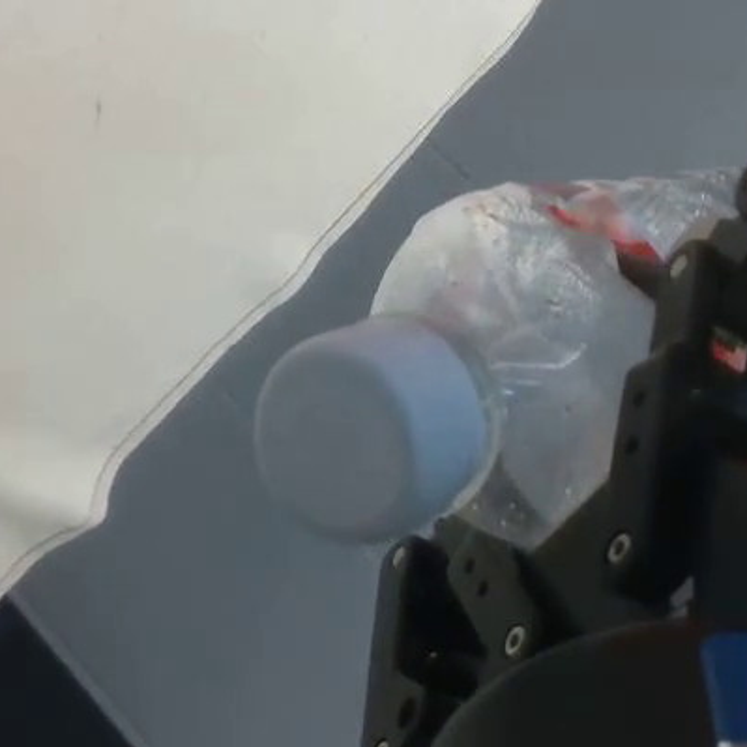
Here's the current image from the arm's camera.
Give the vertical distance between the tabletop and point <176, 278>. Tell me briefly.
It's 0.000 m up.
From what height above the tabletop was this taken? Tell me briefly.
The camera is at 0.300 m.
